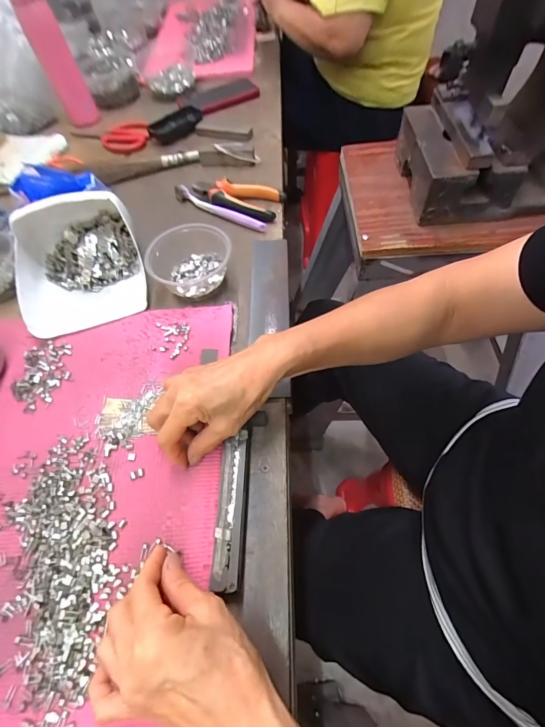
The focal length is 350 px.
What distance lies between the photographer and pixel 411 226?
0.546 metres

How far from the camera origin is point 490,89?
0.469 m

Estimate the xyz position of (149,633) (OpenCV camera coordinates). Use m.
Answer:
(-0.074, 0.162, 0.210)

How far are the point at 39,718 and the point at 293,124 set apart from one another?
1.413m

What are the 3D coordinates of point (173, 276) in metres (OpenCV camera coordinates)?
(-0.134, -0.118, 0.472)

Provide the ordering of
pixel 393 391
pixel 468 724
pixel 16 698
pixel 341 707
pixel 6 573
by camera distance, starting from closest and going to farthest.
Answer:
pixel 16 698
pixel 6 573
pixel 468 724
pixel 393 391
pixel 341 707

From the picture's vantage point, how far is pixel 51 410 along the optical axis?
38.1 centimetres

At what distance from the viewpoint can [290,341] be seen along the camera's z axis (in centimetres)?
31.4

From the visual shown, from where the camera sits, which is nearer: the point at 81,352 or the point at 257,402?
the point at 257,402

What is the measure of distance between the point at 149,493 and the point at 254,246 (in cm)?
33.0

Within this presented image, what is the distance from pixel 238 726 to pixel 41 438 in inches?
12.07

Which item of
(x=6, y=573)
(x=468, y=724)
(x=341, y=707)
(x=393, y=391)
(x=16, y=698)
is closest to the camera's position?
(x=16, y=698)

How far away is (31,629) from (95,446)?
5.89 inches

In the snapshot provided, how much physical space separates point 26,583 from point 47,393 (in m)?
0.186

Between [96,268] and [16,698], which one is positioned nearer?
[16,698]

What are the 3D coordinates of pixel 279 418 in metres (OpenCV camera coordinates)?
(0.008, 0.059, 0.370)

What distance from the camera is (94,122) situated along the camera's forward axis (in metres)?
0.737

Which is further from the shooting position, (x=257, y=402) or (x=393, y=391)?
(x=393, y=391)

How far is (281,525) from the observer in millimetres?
316

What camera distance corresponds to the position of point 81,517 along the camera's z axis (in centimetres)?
31.8

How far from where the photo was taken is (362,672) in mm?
419

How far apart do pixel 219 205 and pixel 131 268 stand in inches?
6.63

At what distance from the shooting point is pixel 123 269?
0.479 meters
